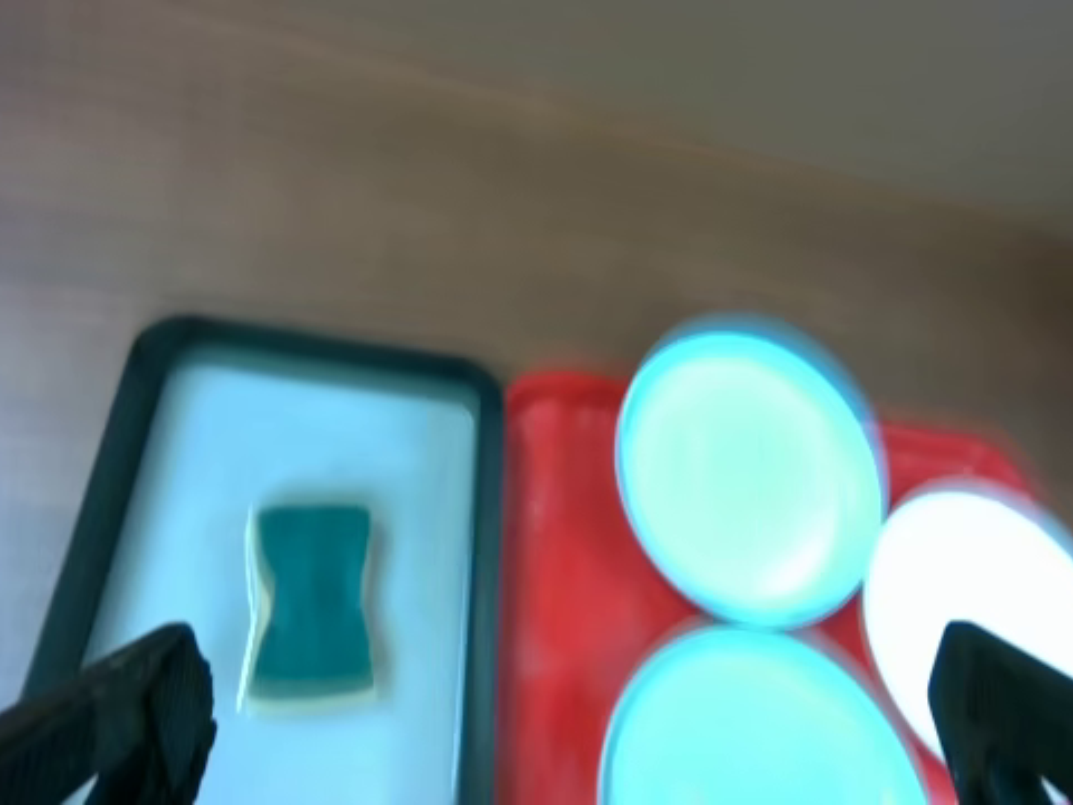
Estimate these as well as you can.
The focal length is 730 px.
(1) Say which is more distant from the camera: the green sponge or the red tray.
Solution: The red tray
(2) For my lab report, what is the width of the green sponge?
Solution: 5.0 cm
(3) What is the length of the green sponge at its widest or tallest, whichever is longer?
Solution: 8.8 cm
